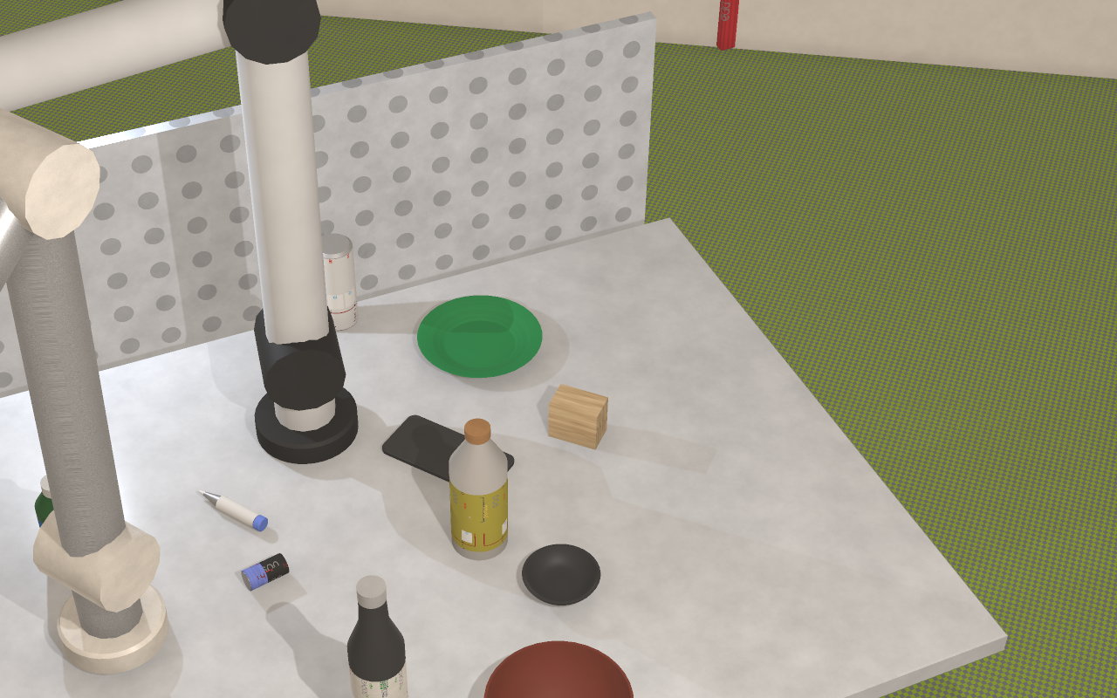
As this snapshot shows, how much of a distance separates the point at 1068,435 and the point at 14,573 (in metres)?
2.25

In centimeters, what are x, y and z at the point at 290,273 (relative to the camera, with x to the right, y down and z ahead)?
(-31.2, -8.8, 207.5)

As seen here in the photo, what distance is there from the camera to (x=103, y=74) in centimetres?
185.1

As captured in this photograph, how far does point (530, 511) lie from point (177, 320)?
0.63 m

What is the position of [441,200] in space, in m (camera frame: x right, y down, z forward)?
(-0.169, -0.214, 2.566)

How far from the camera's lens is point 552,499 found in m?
2.21

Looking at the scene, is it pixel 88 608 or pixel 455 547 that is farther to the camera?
pixel 455 547

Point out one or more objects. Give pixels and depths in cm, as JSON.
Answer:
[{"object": "plate", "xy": [479, 336], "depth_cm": 243.1}, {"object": "marker", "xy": [237, 510], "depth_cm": 216.5}]

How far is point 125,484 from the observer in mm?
2218

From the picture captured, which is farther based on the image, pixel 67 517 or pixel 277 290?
pixel 277 290

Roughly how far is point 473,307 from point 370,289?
0.22 meters

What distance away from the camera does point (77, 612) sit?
6.520 feet

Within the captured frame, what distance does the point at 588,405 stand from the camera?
7.399 ft

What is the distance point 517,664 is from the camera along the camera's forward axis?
6.425ft

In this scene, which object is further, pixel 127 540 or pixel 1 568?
pixel 1 568

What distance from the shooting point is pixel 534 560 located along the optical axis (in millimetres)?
2113

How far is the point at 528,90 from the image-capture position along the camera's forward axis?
2.51 metres

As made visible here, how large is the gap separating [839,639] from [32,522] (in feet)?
3.20
